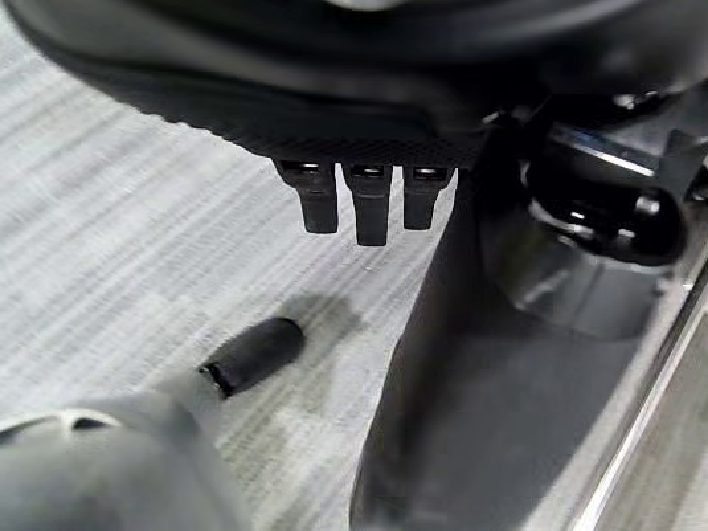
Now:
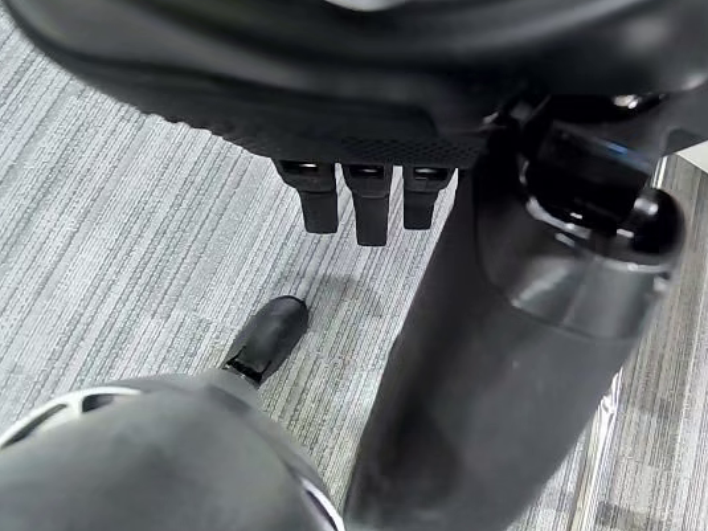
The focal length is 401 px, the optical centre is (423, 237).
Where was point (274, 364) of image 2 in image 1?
[250, 382]
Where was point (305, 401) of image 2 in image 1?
[264, 433]
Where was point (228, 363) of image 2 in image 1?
[207, 366]
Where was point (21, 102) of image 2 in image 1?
hidden
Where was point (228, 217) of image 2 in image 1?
[267, 227]
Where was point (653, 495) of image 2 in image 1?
out of view
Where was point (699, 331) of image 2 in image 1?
[688, 511]
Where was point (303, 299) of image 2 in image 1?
[303, 329]
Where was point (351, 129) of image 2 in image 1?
on the gripper
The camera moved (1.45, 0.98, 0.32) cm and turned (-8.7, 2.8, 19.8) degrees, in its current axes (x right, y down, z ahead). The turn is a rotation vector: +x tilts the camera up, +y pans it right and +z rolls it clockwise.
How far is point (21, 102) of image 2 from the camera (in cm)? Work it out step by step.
Same point in image 1: hidden, so can't triangulate
Depth by eye: about 52.9 cm
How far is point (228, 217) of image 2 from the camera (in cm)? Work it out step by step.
Same point in image 1: (267, 227)
Lens distortion: small
Corrected for the turn = (267, 227) rotated by (8.7, -2.8, -19.8) degrees = (239, 224)
Shift in x = 239 - 228 = 11 px
Pixels from centre = 239 - 423 = -184 px
Depth = (focal length * move right - pixels from centre * move ahead) / shift = (401 * 1.45 - (-184) * 0.32) / 11 = (581.45 - (-58.88)) / 11 = 640.33 / 11 = 58.2 cm
